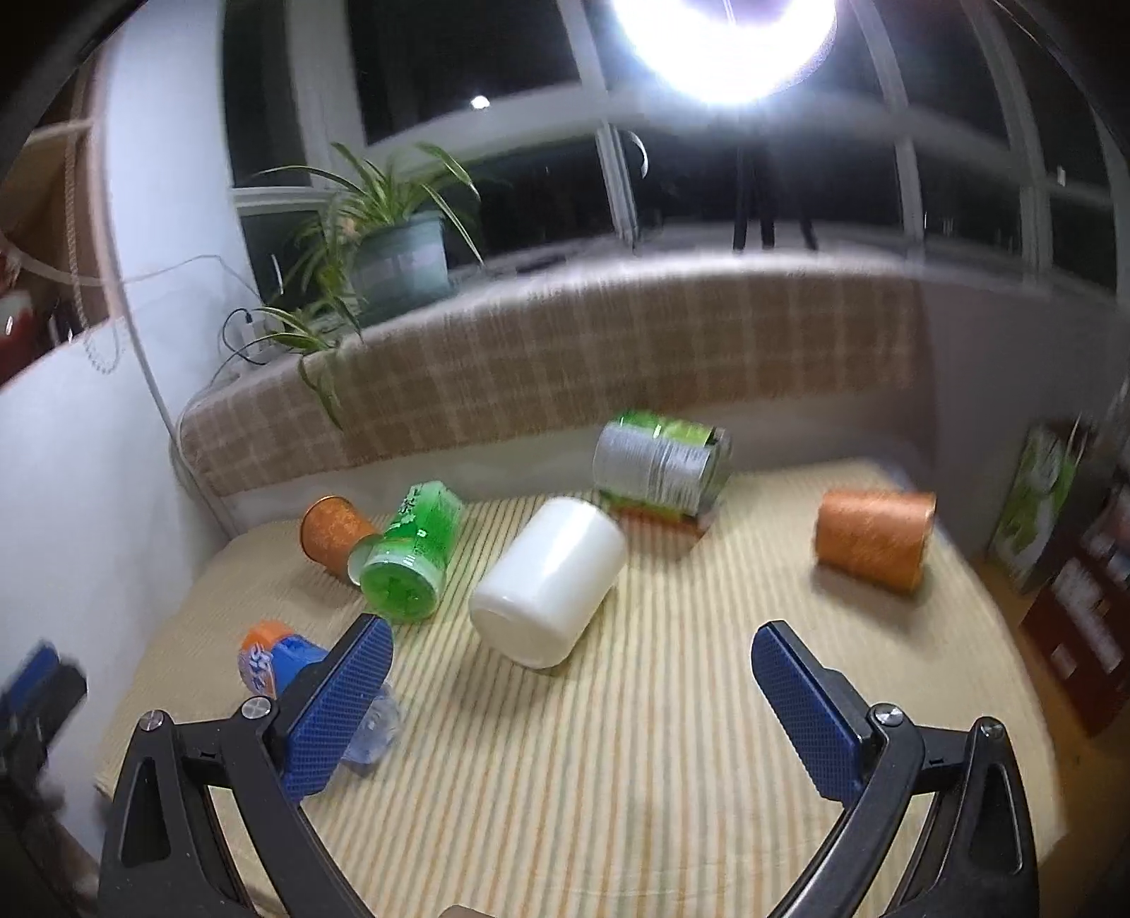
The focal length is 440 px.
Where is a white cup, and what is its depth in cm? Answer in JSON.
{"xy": [531, 606], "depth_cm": 23.3}
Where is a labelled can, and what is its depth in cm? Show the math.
Pixel: (661, 467)
Edges: (650, 515), (673, 418)
Span in the image = √((673 - 650)² + (515 - 418)²) = 100 px
Actual span ≈ 7.8 cm
Distance = focal length × actual span / span in the image = 440 × 7.8 / 100 = 34.3 cm
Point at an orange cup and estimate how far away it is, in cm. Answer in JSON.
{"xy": [869, 534], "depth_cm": 23.3}
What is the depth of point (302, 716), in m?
0.064
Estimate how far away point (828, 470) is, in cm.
37.3
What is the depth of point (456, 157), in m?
0.818
